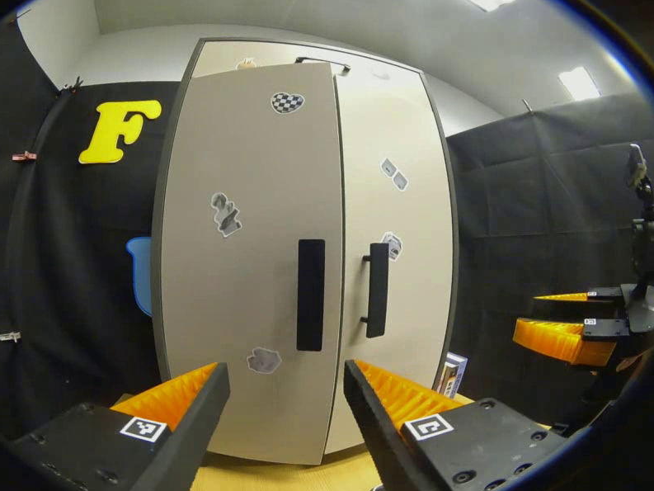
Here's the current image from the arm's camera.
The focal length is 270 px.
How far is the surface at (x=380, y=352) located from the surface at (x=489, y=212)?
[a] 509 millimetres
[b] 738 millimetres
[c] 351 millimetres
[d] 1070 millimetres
[d]

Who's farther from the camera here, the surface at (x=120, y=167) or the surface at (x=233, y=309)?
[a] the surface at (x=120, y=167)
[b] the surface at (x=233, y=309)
[a]

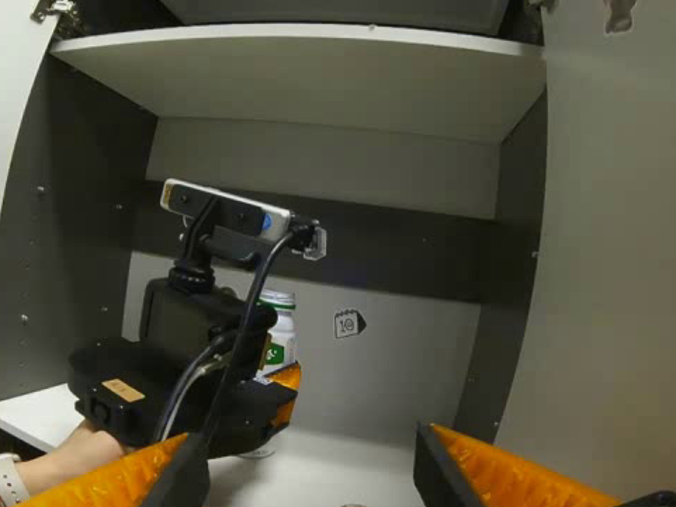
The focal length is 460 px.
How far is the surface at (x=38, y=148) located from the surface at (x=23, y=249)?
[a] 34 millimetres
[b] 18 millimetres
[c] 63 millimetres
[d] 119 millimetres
[d]

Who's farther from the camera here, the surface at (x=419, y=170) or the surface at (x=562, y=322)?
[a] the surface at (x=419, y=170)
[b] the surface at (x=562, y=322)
[a]

